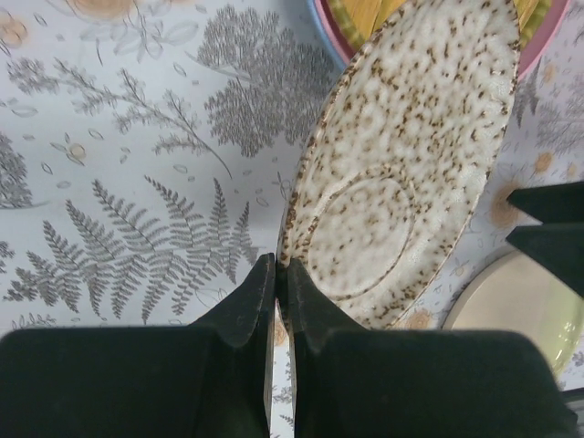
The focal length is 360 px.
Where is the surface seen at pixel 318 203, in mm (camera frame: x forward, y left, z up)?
(141, -13, 7)

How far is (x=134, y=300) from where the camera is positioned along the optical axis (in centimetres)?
23.9

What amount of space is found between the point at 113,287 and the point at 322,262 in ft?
0.496

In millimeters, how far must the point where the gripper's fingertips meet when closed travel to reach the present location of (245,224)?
108

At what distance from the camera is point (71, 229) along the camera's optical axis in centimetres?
21.5

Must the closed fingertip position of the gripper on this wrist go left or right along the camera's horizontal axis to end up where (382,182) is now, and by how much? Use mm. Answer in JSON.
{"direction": "right", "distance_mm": 43}

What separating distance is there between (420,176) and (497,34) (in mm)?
64

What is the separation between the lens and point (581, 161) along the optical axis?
36.0 cm

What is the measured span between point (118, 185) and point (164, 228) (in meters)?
0.039

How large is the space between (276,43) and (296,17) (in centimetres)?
2.1

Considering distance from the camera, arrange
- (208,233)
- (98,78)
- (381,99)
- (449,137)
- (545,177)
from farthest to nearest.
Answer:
(545,177) → (208,233) → (98,78) → (449,137) → (381,99)

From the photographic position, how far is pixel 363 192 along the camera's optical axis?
15.0 cm

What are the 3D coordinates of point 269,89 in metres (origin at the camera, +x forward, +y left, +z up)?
(0.235, 0.010, 0.087)

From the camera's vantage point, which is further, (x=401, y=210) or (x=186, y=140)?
(x=186, y=140)

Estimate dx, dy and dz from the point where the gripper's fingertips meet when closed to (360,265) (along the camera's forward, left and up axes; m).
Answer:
(0.019, -0.037, -0.002)

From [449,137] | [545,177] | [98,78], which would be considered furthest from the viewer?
[545,177]

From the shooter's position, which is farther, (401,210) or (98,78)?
(98,78)

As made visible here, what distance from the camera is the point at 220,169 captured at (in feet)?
0.777

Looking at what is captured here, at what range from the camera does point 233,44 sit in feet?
0.722

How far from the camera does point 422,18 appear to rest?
0.420 feet

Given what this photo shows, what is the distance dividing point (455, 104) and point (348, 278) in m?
0.091

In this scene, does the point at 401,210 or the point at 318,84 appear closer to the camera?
the point at 401,210

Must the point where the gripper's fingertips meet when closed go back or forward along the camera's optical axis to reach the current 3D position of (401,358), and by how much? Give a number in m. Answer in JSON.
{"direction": "back", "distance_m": 0.117}

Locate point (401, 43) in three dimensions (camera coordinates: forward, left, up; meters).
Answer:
(0.128, -0.042, 0.065)

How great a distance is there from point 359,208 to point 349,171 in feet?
0.063

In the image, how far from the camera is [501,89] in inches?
6.28

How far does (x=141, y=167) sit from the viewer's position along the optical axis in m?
0.220
